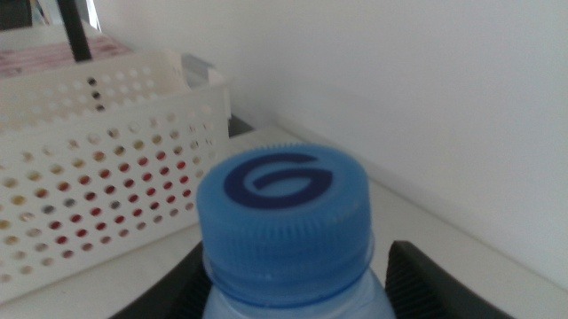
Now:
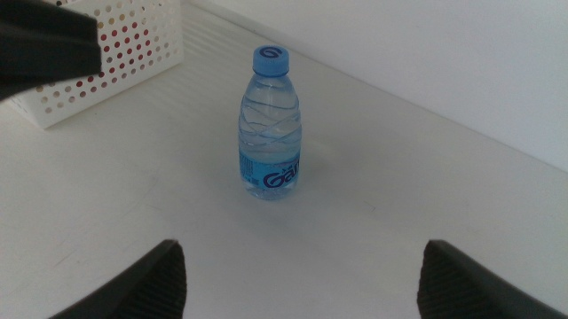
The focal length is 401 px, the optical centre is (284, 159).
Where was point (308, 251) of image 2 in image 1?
out of view
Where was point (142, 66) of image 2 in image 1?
[158, 218]
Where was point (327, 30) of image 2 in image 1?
[475, 180]
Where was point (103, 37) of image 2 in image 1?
[82, 179]
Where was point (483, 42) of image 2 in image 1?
out of view
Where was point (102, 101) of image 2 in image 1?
[86, 271]
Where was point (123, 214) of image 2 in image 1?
out of view
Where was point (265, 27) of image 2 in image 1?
[369, 164]
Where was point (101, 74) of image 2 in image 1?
[84, 232]
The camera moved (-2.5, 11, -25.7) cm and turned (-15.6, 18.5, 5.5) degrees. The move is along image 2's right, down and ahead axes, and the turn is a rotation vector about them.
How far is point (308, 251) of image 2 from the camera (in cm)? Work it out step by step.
Match in image 1: out of view, so can't triangulate
Depth ≈ 40.1 cm
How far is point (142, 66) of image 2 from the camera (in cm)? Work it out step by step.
Match in image 1: (158, 218)
Lens distortion: small
Corrected for the turn = (158, 218) rotated by (15.6, -18.5, -5.5) degrees = (-3, 129)
Disparity in x = -3 − 142 = -145 px
Pixels from centre = -3 − 284 = -287 px
Depth = (focal length × move right − pixels from centre × move ahead) / disparity = (401 × (-2.5) − (-287) × (-25.7)) / (-145) = (-1002.5 − 7375.9) / (-145) = -8378.4 / (-145) = 57.8 cm
